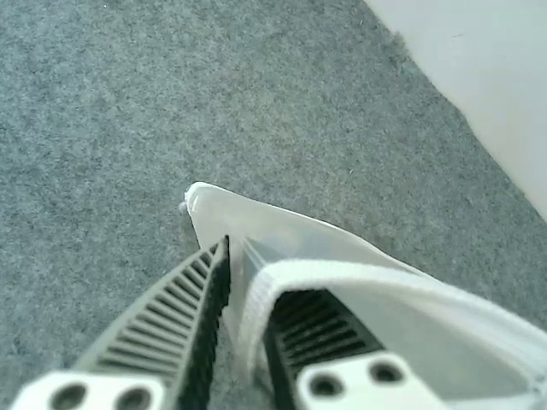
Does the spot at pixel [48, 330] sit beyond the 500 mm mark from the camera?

No.

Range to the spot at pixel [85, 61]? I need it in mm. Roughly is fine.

Estimated at 315 mm.

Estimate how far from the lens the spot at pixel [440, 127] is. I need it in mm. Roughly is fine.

Estimated at 425 mm.

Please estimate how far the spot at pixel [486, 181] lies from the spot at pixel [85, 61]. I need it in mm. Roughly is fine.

About 411 mm.

